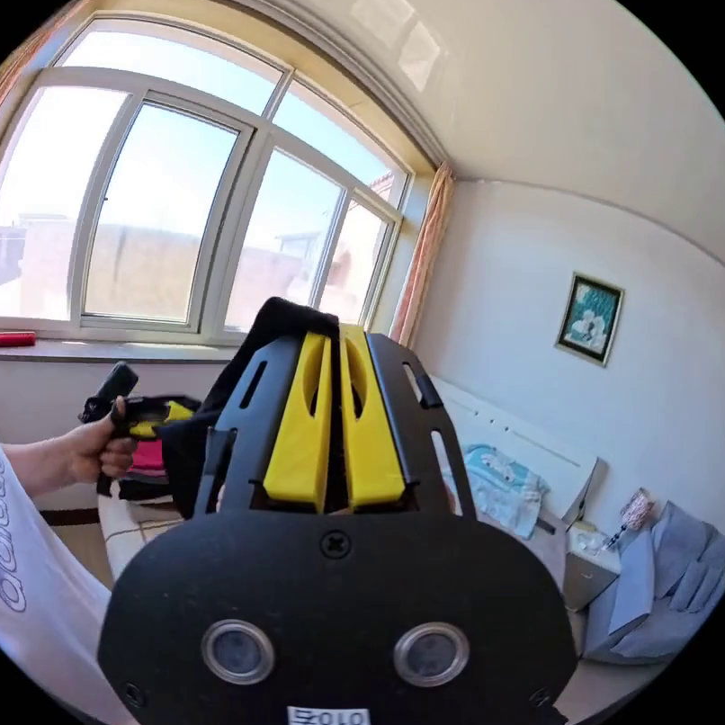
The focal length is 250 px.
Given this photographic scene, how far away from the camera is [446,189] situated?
2.224 m

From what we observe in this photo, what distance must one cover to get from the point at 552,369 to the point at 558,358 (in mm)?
108

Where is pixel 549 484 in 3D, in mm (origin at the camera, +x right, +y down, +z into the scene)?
(1718, 1108, 1795)

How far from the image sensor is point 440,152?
1987 mm

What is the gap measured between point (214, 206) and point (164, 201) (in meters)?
0.295

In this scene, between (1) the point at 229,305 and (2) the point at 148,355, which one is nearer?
(2) the point at 148,355

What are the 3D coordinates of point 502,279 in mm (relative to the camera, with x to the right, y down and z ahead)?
(1370, -790, 2163)

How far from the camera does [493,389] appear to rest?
87.76 inches

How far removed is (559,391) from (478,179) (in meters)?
2.343

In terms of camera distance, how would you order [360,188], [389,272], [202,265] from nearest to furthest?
[202,265], [360,188], [389,272]

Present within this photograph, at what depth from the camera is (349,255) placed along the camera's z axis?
7.026ft

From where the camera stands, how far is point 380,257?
97.00 inches

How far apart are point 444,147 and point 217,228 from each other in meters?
2.299

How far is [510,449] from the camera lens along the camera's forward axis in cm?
205.8

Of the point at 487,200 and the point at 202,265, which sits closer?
the point at 202,265

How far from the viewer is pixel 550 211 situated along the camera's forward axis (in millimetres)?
1808

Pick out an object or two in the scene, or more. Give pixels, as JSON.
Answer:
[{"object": "wide window", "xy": [171, 221]}]

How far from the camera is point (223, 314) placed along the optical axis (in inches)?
53.88
